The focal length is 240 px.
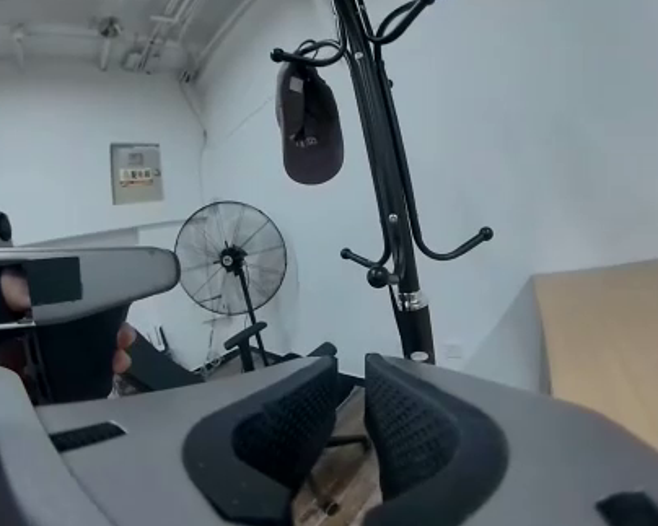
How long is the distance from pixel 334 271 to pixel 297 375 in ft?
4.870

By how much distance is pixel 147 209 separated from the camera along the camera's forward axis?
6.631 ft

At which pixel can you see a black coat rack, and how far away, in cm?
(364, 116), 32.3 cm

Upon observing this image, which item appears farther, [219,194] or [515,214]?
[219,194]

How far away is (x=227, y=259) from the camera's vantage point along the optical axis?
1.730 metres

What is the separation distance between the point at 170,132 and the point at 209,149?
1.523ft

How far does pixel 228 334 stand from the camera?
2497mm

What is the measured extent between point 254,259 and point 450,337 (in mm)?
1375

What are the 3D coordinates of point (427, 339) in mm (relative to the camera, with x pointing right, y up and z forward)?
(147, -118, 352)

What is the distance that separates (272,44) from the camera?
1.492 m

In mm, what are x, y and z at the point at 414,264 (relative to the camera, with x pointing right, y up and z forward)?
(122, -4, 340)

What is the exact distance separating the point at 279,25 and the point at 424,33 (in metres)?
1.245

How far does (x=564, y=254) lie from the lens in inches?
30.22

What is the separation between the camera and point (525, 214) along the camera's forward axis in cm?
83.8

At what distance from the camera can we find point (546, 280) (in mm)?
781

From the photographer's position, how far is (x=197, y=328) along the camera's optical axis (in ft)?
7.505

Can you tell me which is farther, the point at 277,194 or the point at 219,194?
the point at 219,194

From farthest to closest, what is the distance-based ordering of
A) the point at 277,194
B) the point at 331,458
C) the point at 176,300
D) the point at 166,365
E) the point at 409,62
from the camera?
the point at 176,300, the point at 277,194, the point at 331,458, the point at 409,62, the point at 166,365
